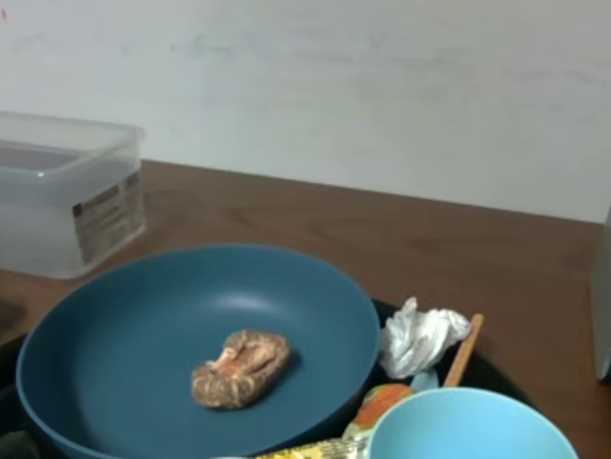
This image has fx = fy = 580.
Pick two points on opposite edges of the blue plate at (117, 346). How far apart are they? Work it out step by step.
Actual size ≈ 19.5 cm
Edges: (23, 403), (373, 309)
Size in the image = √((373 - 23)² + (403 - 309)²) = 362 px
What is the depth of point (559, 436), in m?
0.220
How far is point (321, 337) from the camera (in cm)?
38.2
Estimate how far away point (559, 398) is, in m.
0.364
